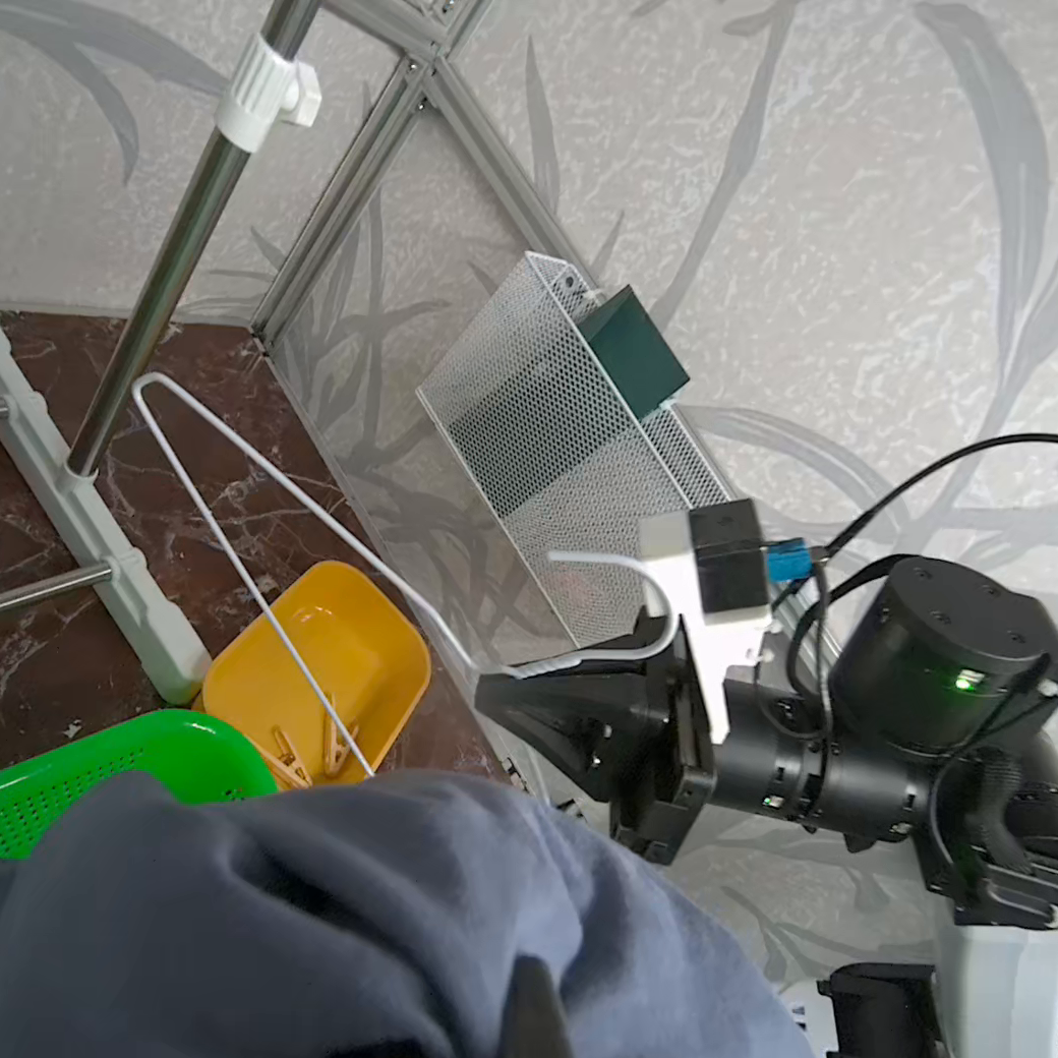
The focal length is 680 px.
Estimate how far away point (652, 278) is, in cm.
67.4
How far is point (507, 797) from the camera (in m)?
0.106
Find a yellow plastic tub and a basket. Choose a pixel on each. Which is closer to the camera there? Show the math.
Yellow plastic tub: pixel (360, 646), depth ~ 75.2 cm
Basket: pixel (578, 468), depth ~ 66.5 cm
Comparison: 66.5 < 75.2
Closer: basket
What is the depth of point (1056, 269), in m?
0.516
